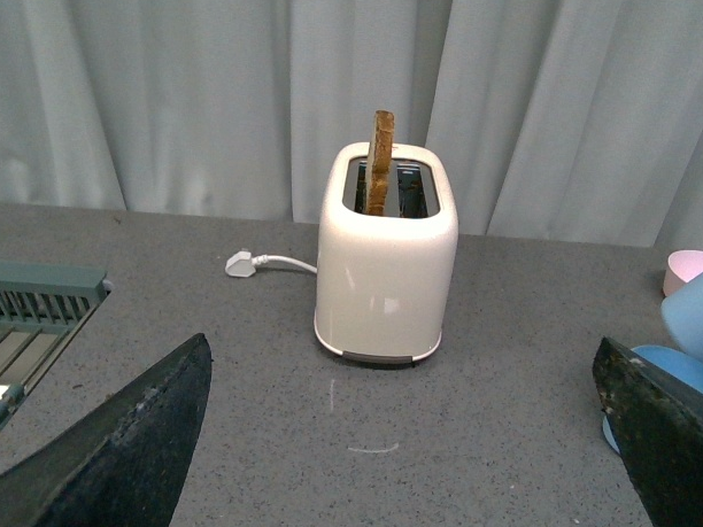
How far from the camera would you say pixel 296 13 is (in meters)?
0.567

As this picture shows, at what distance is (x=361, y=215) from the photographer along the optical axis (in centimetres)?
39.9

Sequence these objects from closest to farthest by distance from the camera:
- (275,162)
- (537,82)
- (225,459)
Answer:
(225,459) < (537,82) < (275,162)

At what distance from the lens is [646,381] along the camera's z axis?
8.2 centimetres

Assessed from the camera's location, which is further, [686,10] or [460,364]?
[686,10]

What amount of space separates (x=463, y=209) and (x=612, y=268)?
0.763 ft

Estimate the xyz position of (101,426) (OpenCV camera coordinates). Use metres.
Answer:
(-0.038, 0.025, 0.070)

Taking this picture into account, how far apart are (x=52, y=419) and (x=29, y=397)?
1.64 inches

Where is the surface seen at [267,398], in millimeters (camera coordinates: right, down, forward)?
(-80, 129, 436)

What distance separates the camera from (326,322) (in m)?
0.458

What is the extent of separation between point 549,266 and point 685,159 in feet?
0.786

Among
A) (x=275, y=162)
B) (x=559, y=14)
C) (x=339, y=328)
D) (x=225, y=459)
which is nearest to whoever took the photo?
(x=225, y=459)

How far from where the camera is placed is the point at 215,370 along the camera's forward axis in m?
0.464

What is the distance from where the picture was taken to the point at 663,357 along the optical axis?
15.46 inches

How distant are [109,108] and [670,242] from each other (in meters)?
0.884

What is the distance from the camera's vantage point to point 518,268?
0.651 m

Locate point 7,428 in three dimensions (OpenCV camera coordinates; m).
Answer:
(-0.300, 0.144, 0.398)

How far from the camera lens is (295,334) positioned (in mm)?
512

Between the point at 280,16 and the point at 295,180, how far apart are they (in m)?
0.220

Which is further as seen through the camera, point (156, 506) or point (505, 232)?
point (505, 232)

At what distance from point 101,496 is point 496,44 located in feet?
2.085

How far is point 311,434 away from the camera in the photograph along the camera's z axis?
1.329 ft

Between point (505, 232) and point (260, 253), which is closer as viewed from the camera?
point (260, 253)
